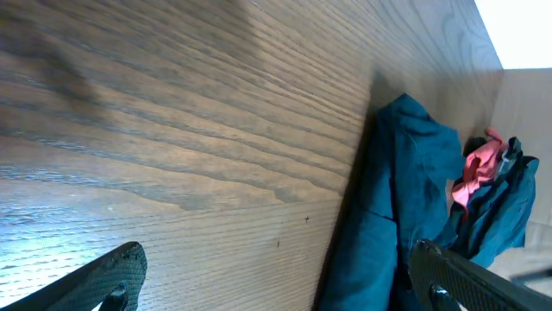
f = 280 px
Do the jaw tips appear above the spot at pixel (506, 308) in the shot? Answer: Yes
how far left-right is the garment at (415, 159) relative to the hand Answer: Right by 0.138 m
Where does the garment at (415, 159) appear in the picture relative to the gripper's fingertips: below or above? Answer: Above
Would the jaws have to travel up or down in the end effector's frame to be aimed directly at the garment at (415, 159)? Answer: Down
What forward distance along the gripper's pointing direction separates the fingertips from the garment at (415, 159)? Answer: 0.181 m
